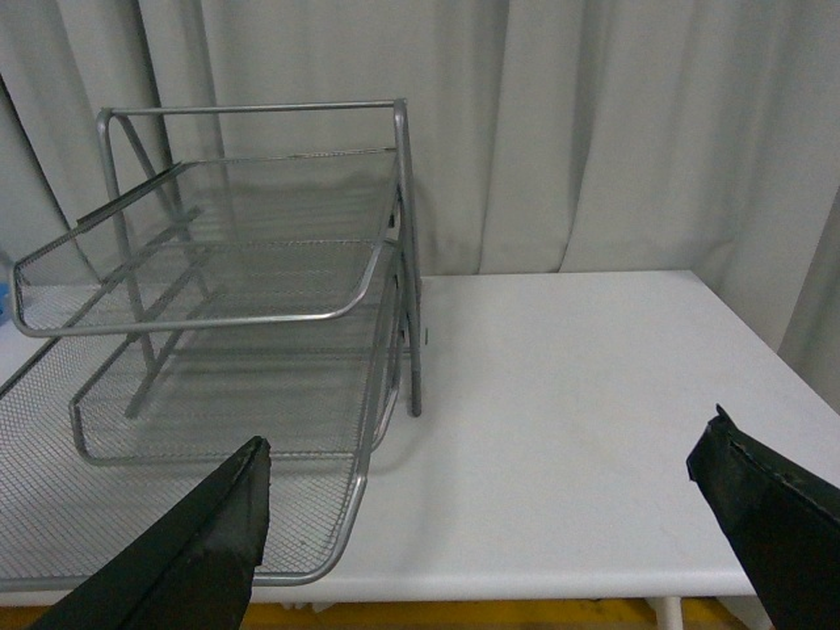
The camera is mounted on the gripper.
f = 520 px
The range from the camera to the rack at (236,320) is 33.4 cm.
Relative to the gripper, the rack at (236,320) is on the left.
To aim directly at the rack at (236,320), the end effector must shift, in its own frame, down.
